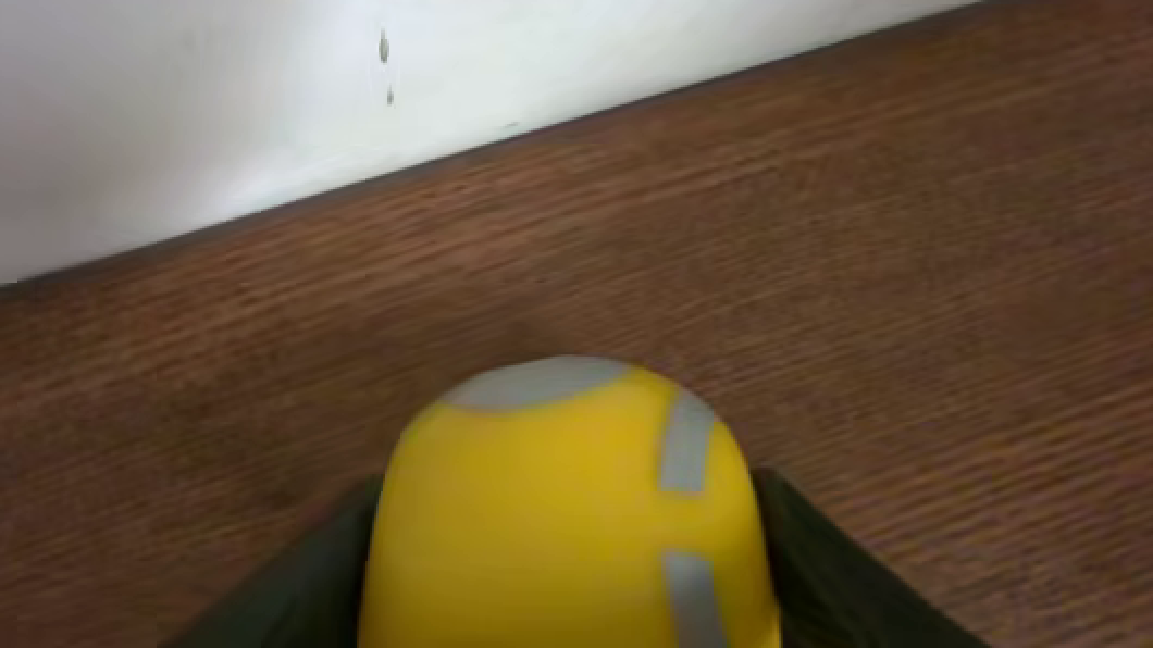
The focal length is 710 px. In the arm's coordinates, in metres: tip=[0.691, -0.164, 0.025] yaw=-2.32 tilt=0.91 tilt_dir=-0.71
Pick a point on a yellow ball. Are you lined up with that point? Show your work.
Yellow ball: pixel (566, 538)
Going straight down, the gripper lands at: (569, 507)
Gap right in the picture ≈ 0.001 m
Gap up in the picture ≈ -0.006 m
Picture right, in the arm's axes = (cos(yaw), sin(yaw)) = (cos(-2.32), sin(-2.32)) = (-0.681, -0.732)
Picture up, in the arm's axes = (-sin(yaw), cos(yaw)) = (0.732, -0.681)
Move = gap right * picture right + gap up * picture up = 0.001 * (-0.681, -0.732) + (-0.006) * (0.732, -0.681) = (-0.005, 0.003) m
Goal = tip + move = (0.691, -0.164) + (-0.005, 0.003) = (0.686, -0.161) m
Distance to move = sqrt((-0.005)^2 + 0.003^2) = 0.006 m
Lined up (within 0.02 m)? 0.006 < 0.02, so yes
